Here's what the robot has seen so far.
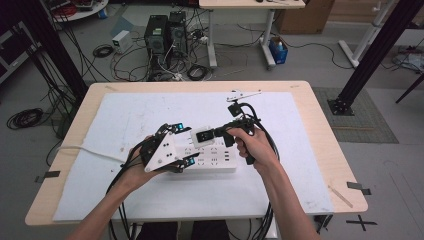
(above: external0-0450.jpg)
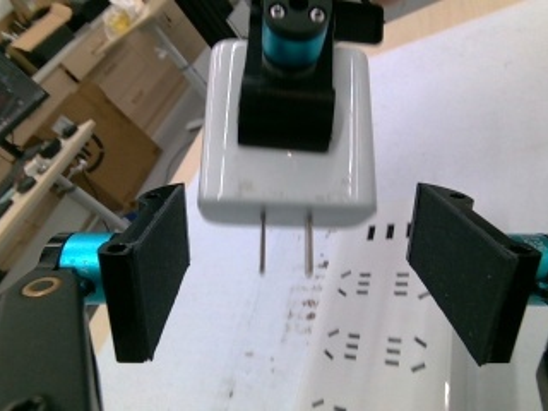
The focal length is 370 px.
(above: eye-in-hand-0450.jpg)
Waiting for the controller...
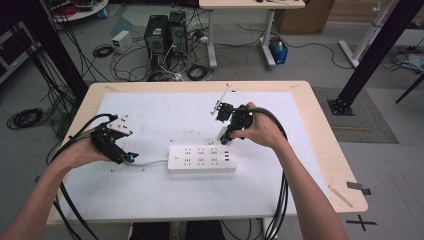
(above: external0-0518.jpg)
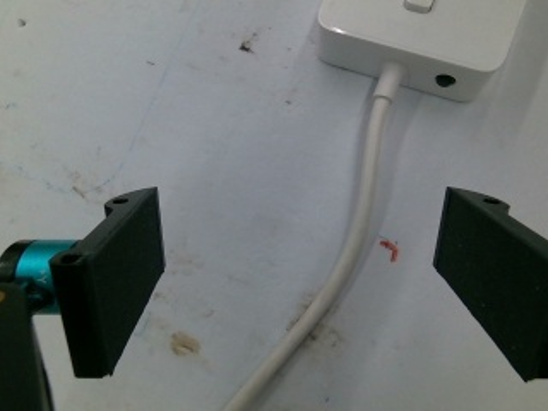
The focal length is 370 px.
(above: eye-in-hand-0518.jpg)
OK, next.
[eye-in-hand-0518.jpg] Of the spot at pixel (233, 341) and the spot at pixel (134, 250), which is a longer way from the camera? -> The spot at pixel (233, 341)
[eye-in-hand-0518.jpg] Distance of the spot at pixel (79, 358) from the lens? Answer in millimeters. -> 73 mm
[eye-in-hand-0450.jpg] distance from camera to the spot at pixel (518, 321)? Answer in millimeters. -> 74 mm
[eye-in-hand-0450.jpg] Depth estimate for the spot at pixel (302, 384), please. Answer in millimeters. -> 227 mm
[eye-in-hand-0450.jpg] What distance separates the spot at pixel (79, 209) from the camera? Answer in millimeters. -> 2014 mm
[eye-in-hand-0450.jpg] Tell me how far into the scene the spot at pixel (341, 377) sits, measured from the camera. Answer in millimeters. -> 216 mm
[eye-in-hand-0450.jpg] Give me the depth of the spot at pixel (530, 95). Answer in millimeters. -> 303 mm
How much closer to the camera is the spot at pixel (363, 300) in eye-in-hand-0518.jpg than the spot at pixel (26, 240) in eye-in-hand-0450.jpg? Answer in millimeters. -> 1753 mm
